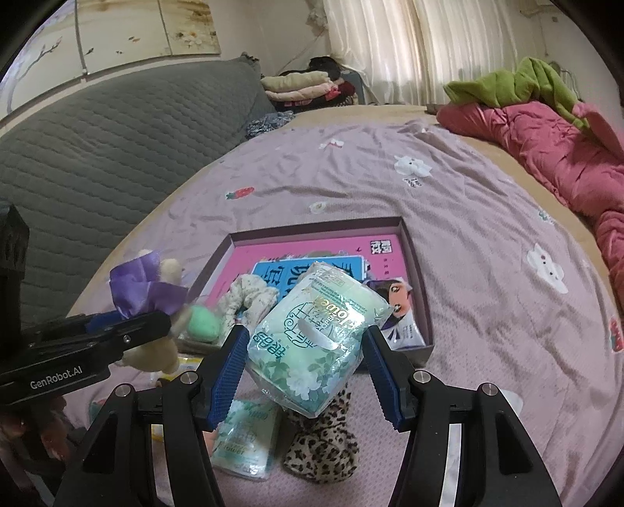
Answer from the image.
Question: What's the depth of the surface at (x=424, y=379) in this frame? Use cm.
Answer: about 7.2 centimeters

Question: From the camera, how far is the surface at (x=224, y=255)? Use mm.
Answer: about 401 millimeters

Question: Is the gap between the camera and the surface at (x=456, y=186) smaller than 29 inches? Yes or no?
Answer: yes

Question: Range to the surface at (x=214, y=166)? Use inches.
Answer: about 31.3 inches

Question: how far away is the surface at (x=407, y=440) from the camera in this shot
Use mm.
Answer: about 158 millimeters

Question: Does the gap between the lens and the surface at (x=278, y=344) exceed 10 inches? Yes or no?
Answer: no

